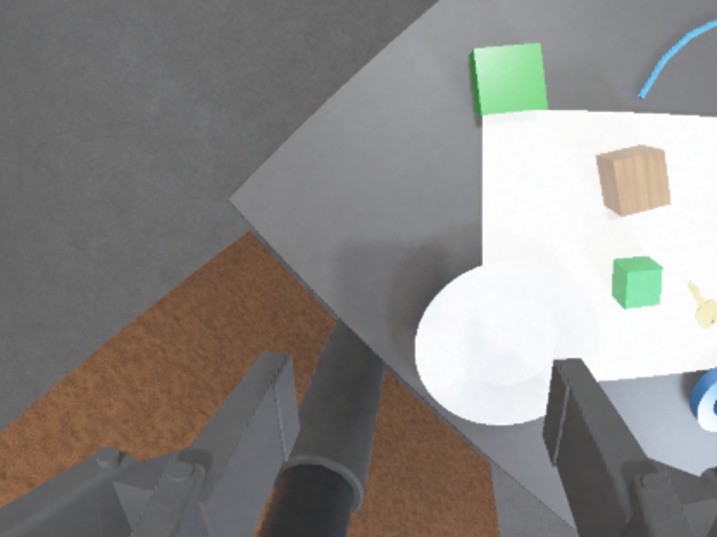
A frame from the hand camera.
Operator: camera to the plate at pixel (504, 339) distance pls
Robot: 38 cm
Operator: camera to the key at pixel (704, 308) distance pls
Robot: 35 cm
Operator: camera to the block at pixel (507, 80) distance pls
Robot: 29 cm
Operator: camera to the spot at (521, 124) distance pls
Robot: 33 cm
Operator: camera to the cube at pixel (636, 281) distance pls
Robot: 33 cm
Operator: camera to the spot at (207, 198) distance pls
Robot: 109 cm
